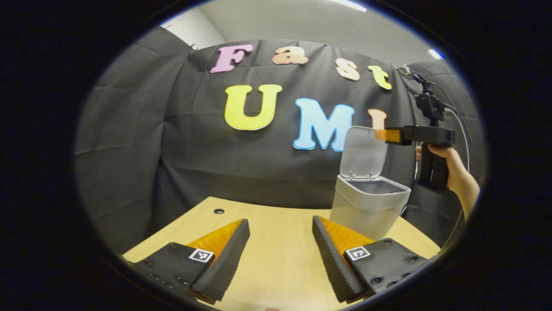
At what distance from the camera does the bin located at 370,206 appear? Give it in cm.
26.5 centimetres

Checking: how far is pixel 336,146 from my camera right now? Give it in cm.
71.8 centimetres

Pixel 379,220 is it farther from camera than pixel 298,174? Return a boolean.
false

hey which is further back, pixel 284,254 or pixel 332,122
pixel 332,122

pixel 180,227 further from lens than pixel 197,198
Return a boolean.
false

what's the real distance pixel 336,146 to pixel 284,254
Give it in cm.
65.2 centimetres

